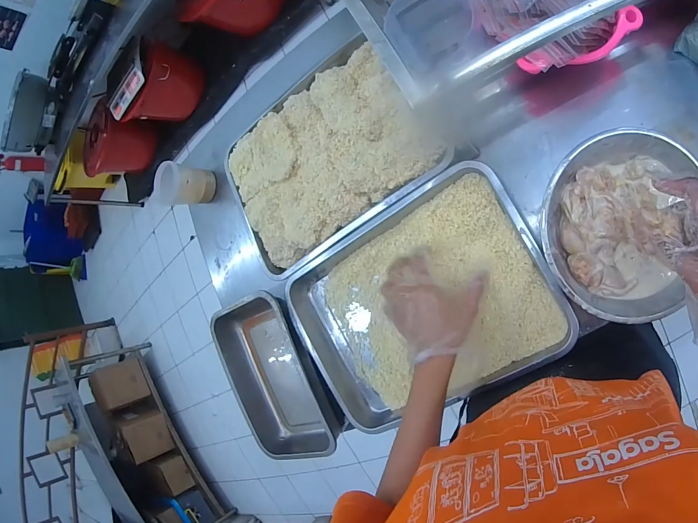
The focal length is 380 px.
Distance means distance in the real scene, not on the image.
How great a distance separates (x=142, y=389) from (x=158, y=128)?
1.697 metres

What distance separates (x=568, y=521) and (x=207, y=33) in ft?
7.613

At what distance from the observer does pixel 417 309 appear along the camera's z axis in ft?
1.417

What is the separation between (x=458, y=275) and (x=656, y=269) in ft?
0.896

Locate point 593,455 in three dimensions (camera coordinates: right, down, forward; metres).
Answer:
(0.158, 0.140, 0.192)

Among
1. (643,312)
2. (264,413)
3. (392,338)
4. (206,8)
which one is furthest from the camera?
(206,8)

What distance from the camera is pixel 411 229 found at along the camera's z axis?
21.00 inches

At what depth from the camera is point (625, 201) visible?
36.0 cm

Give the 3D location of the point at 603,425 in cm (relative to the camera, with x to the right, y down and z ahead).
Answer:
(18.2, 13.1, 21.4)

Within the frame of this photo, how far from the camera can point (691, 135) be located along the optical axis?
0.325 metres

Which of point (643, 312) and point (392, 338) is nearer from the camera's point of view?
point (643, 312)

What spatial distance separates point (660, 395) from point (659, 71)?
0.476 metres

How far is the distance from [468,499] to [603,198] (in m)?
0.379

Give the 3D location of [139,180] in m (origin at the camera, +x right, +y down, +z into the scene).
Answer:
(-1.565, -0.539, 2.368)

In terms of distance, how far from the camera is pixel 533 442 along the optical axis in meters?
0.232

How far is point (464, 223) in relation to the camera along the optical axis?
0.501 meters

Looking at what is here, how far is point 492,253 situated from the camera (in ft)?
1.550

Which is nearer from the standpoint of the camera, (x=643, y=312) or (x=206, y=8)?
(x=643, y=312)

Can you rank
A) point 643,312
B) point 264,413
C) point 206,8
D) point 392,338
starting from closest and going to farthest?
1. point 643,312
2. point 392,338
3. point 264,413
4. point 206,8

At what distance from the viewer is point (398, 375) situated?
0.573 meters

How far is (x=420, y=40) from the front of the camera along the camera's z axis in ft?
1.566

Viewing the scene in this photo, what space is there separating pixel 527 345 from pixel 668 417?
270mm
